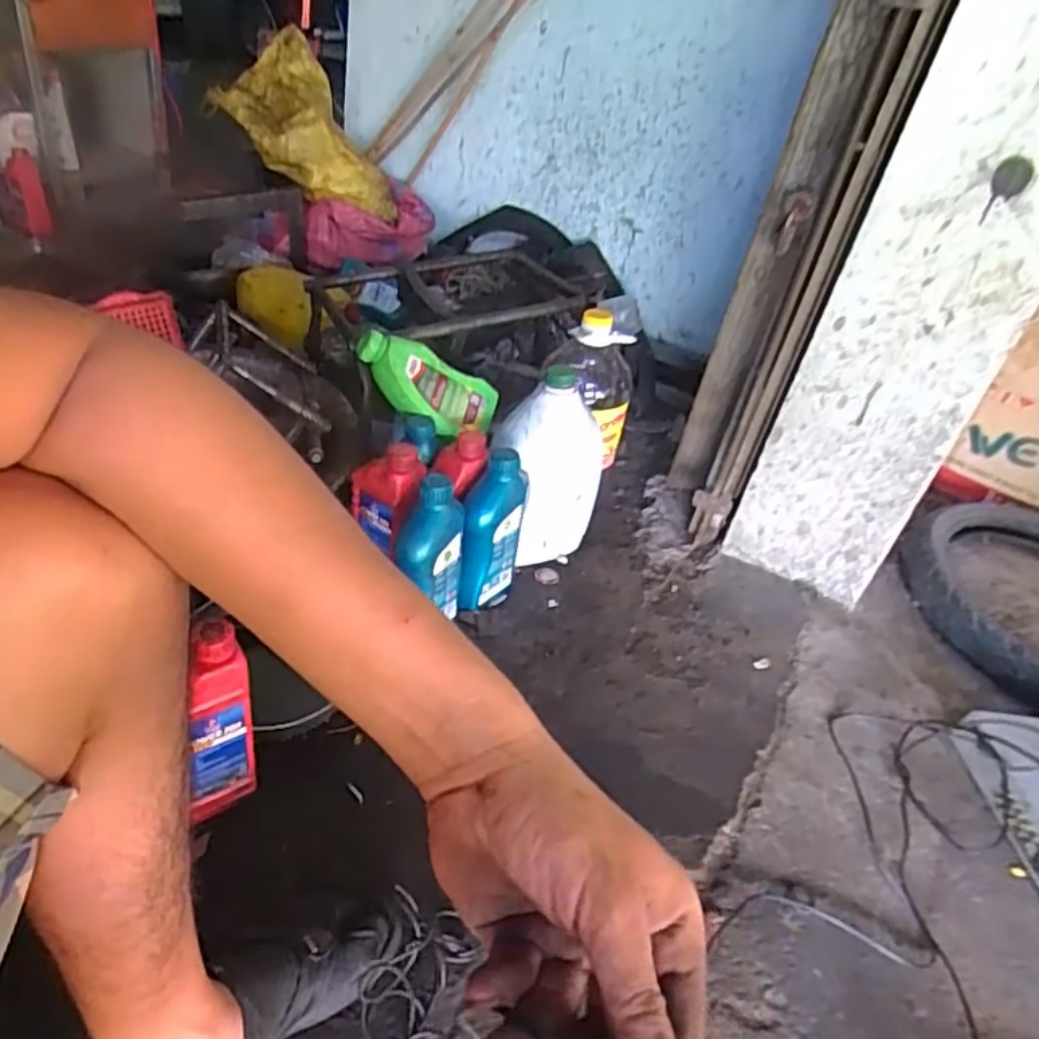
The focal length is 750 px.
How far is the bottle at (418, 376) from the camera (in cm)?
115.2
